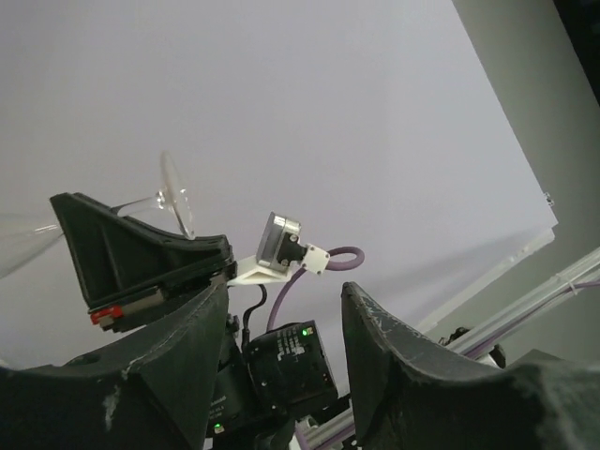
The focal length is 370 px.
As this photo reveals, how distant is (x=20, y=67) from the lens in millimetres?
517

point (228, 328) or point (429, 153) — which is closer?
point (228, 328)

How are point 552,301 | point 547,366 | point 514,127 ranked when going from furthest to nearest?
point 514,127 → point 552,301 → point 547,366

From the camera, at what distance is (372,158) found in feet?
2.044

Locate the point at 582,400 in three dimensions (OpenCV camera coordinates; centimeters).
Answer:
(2.4, 1.5, 3.1)

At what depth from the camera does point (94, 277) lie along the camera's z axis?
0.251m

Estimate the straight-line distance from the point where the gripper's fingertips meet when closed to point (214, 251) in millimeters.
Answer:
123

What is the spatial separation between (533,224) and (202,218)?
627mm

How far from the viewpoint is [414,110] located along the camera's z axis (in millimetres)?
604

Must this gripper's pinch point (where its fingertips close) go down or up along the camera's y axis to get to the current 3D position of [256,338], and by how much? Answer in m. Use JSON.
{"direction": "down", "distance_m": 0.066}

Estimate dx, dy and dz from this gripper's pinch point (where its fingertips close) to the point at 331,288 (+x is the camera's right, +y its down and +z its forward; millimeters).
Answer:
(59, 90, 550)

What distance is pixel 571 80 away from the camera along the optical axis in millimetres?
1933

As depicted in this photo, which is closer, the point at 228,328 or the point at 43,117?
the point at 228,328

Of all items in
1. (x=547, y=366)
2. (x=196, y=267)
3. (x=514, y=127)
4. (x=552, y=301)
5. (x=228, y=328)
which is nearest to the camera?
(x=547, y=366)

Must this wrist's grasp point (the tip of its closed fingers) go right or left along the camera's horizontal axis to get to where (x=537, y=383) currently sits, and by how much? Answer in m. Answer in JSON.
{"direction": "right", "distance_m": 0.030}

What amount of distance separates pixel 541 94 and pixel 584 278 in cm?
175.3

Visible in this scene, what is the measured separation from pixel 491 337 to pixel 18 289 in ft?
2.667

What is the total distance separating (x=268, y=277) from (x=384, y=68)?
1.457 ft

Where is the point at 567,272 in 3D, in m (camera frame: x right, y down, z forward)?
(0.446, 0.075, 0.611)

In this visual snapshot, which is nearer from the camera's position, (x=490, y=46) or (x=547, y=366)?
(x=547, y=366)

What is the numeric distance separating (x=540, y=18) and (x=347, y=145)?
74.00 inches

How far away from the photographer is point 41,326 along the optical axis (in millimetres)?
630

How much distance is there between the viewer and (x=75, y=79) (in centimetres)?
52.8

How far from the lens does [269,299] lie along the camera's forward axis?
0.676 m

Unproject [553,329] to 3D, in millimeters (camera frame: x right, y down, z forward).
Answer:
(1276, 519, 1848)

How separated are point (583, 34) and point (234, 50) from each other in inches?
82.56

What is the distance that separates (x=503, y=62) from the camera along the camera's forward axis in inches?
72.74
